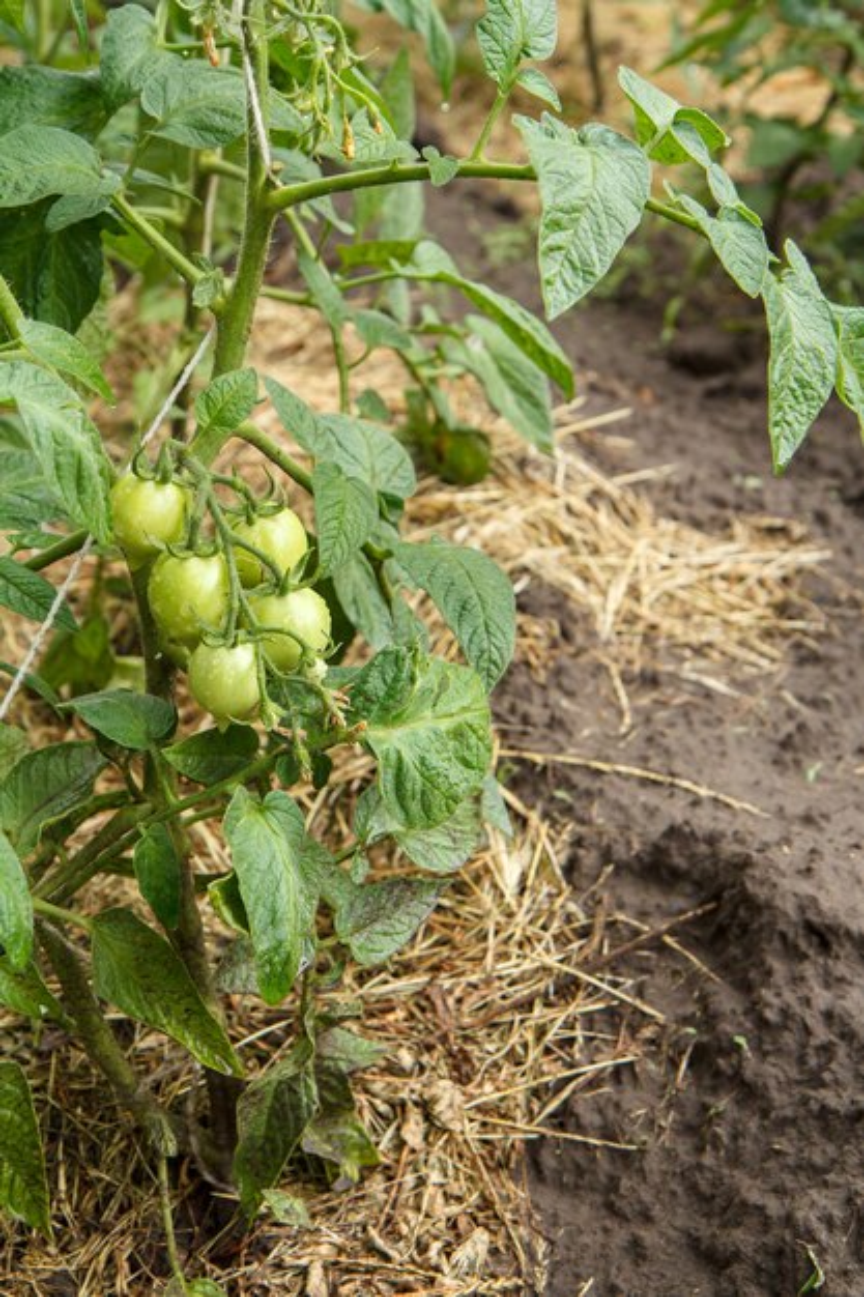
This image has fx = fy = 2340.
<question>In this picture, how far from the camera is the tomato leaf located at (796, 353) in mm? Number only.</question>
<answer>902</answer>
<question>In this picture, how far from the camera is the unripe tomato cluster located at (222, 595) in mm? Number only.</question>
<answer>909</answer>
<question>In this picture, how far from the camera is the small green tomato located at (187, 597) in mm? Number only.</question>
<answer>905</answer>
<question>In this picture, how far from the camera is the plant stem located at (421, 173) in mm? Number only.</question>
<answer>921</answer>
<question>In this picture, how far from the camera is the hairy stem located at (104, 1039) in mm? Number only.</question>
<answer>1071</answer>
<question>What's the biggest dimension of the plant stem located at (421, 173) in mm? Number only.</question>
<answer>171</answer>
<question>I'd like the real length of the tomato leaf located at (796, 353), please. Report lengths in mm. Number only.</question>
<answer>88</answer>
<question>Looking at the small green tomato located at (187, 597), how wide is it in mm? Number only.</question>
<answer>40</answer>
